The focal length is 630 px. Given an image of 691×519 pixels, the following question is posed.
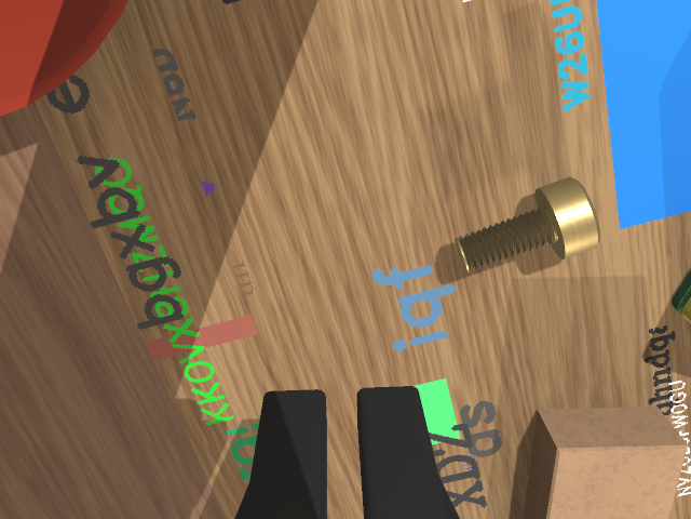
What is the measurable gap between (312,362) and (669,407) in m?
0.13

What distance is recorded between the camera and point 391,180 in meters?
0.19

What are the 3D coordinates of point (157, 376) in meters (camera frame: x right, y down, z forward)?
(-0.067, 0.042, 0.222)

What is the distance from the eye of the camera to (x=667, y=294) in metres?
0.21

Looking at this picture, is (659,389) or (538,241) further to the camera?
(659,389)

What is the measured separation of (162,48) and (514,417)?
0.567 ft

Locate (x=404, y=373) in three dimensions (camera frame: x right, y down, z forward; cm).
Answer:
(2.1, 4.0, 22.2)

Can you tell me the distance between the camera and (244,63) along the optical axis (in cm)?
17.9

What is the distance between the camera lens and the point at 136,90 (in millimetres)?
182

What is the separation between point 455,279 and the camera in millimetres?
208

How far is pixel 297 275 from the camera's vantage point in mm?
206

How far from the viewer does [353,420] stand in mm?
229

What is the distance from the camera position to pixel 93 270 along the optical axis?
205mm

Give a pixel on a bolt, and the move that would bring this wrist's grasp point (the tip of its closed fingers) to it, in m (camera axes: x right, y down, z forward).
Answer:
(551, 222), offset (0.061, -0.034, 0.086)

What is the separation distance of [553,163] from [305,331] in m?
0.10

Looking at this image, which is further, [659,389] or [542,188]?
[659,389]

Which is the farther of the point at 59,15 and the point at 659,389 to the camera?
the point at 659,389

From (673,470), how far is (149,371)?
0.18 meters
